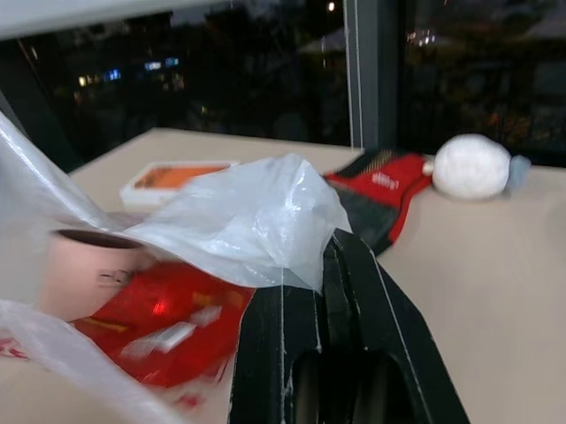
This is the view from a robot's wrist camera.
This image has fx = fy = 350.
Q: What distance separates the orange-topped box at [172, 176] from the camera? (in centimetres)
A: 57.7 centimetres.
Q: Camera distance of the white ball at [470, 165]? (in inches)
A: 15.7 inches.
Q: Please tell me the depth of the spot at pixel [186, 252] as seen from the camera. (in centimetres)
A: 8.5 centimetres.
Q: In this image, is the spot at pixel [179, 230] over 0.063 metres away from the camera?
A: Yes.
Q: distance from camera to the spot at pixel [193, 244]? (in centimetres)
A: 8.6 centimetres.
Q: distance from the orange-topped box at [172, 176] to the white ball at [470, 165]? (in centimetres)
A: 43.4 centimetres.
